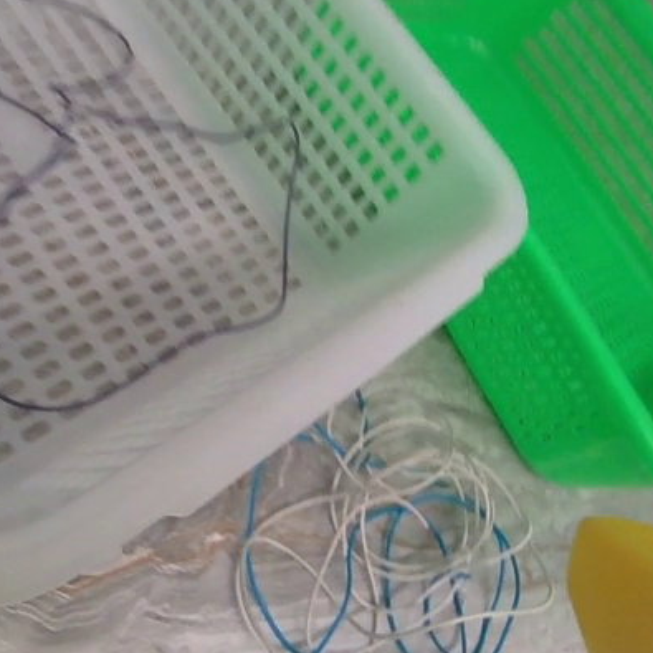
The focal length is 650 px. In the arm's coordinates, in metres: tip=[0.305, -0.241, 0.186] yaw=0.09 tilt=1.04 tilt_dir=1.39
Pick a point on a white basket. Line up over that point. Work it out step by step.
White basket: pixel (248, 20)
Where the gripper would land: (71, 633)
Gap right in the picture ≈ 0.032 m
Gap up in the picture ≈ 0.263 m
Picture right, in the arm's axes = (cos(yaw), sin(yaw)) = (cos(0.09), sin(0.09)) = (0.996, 0.090)
Picture up, in the arm's axes = (-sin(yaw), cos(yaw)) = (-0.090, 0.996)
Move = gap right * picture right + gap up * picture up = 0.032 * (0.996, 0.090) + 0.263 * (-0.090, 0.996) = (0.008, 0.265) m
Goal = tip + move = (0.305, -0.241) + (0.008, 0.265) = (0.313, 0.024) m
Distance to move = sqrt(0.008^2 + 0.265^2) = 0.265 m
Lined up before the move (within 0.02 m)? 0.265 >= 0.02, so no
